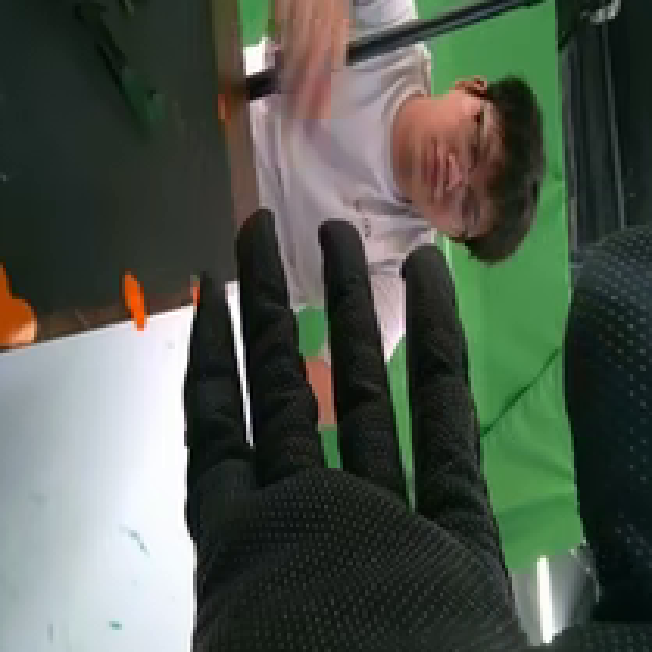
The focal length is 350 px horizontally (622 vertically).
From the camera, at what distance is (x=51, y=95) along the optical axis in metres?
0.167

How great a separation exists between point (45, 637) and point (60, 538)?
2.2cm

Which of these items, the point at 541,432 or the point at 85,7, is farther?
the point at 541,432

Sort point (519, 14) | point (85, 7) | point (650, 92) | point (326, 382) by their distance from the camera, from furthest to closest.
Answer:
point (650, 92), point (519, 14), point (326, 382), point (85, 7)

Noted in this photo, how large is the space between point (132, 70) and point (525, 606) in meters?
3.428

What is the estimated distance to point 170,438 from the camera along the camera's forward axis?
24.2cm

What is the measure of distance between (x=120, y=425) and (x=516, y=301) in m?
1.537

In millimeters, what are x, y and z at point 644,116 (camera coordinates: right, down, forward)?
(2000, -739, 2138)

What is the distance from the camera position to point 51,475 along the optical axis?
0.500ft

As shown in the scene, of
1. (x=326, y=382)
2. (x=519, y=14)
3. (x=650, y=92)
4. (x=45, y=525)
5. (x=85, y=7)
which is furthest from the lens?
(x=650, y=92)

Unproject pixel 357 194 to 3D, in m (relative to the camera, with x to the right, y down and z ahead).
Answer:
(0.067, -0.156, 0.743)

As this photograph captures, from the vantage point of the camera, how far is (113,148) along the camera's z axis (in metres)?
0.208

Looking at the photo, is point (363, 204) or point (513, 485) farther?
point (513, 485)

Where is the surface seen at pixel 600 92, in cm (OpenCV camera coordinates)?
(193.5, -92.7, 240.0)

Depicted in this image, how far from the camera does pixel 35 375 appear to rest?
0.490ft

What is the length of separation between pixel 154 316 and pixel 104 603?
0.102 metres

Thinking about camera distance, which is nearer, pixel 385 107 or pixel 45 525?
pixel 45 525

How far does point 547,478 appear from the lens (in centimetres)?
145.0

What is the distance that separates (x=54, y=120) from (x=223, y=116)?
0.813 feet

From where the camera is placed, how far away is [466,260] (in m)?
1.456

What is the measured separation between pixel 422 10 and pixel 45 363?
1437mm

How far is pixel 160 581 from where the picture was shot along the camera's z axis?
217 millimetres

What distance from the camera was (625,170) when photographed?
227.0 centimetres
